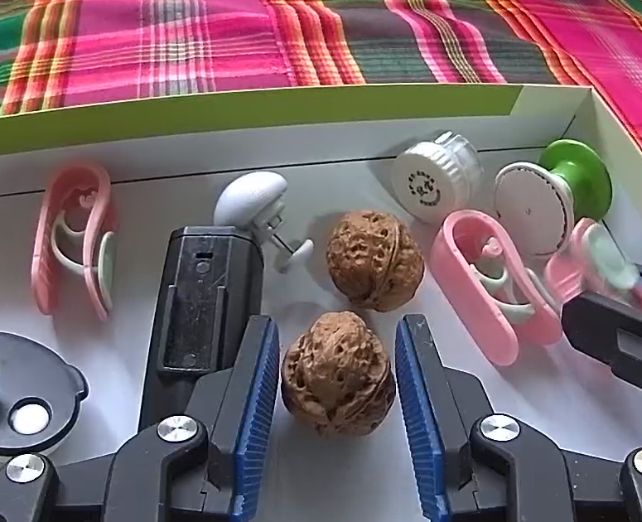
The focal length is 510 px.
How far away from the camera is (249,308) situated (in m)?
0.129

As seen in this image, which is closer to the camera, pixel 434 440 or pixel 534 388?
pixel 434 440

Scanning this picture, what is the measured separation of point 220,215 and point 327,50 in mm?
122

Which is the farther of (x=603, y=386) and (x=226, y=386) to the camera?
(x=603, y=386)

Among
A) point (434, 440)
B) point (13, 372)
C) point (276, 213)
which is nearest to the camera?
point (434, 440)

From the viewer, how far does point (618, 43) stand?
28.5 centimetres

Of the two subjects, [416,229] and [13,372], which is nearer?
[13,372]

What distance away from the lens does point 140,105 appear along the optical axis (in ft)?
0.463

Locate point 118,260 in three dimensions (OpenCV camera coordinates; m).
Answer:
(-0.062, 0.001, 0.150)

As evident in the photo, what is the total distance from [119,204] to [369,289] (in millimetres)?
87

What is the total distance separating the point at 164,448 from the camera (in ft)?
0.256

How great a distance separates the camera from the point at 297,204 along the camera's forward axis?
17.1 centimetres

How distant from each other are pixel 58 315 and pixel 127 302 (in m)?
0.022

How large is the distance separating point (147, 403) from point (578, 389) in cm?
12.7

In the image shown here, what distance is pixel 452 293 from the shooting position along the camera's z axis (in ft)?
0.507

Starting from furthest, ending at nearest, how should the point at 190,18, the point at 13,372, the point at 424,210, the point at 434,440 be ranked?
the point at 190,18
the point at 424,210
the point at 13,372
the point at 434,440

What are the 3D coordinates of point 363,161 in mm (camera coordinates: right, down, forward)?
(15, -36, 183)

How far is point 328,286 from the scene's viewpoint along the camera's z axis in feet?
0.512

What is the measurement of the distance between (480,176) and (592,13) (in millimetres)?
262

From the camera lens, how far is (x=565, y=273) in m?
0.143

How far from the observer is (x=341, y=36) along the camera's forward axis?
22.8 centimetres

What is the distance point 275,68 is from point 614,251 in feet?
0.510

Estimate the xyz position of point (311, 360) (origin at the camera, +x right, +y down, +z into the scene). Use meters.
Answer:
(-0.002, 0.022, 0.113)
